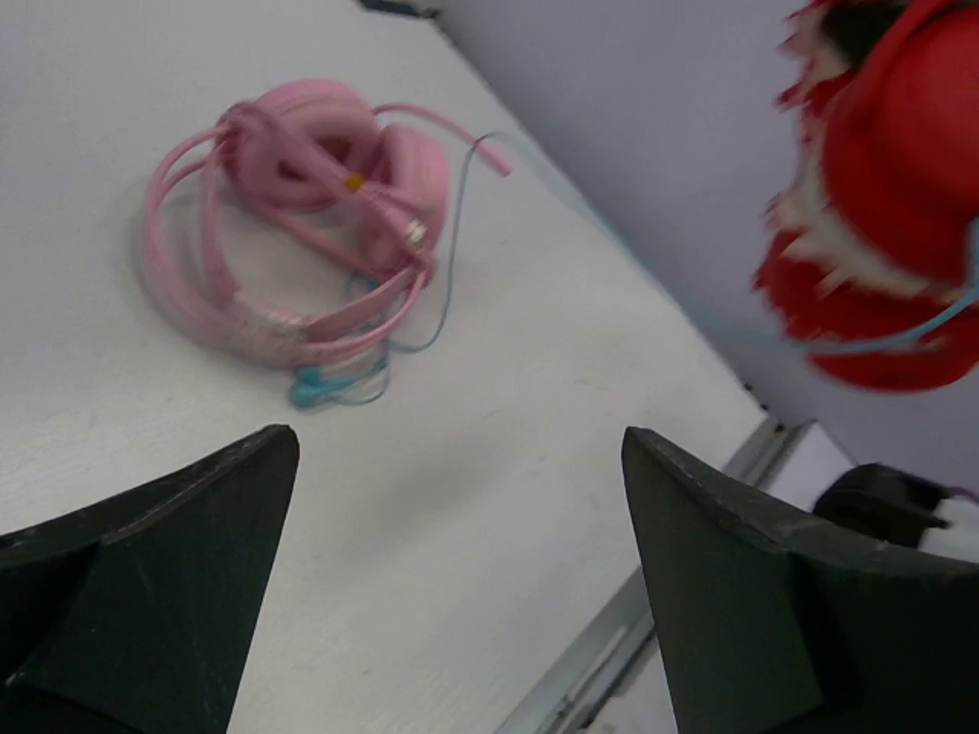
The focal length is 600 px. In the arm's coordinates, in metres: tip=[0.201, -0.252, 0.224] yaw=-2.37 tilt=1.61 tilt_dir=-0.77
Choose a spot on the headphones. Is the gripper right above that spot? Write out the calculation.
Headphones: at (300, 149)
Where the gripper would land: (243, 660)
Offset right in the picture ≈ -0.063 m (measured parallel to the ground, though from here the point appears right of the landing spot)
Offset up in the picture ≈ 0.268 m
Picture right, in the arm's axes = (cos(yaw), sin(yaw)) = (cos(-2.37), sin(-2.37)) = (-0.717, -0.697)
Picture up, in the arm's axes = (-sin(yaw), cos(yaw)) = (0.697, -0.717)
Move = offset right × picture right + offset up × picture up = -0.063 × (-0.717, -0.697) + 0.268 × (0.697, -0.717) = (0.232, -0.148) m
New position = tip + move = (0.201, -0.252) + (0.232, -0.148) = (0.433, -0.400) m
Length of the move = √(0.232² + (-0.148)²) = 0.275 m
Lined up (within 0.02 m)? 0.275 ≥ 0.02, so no
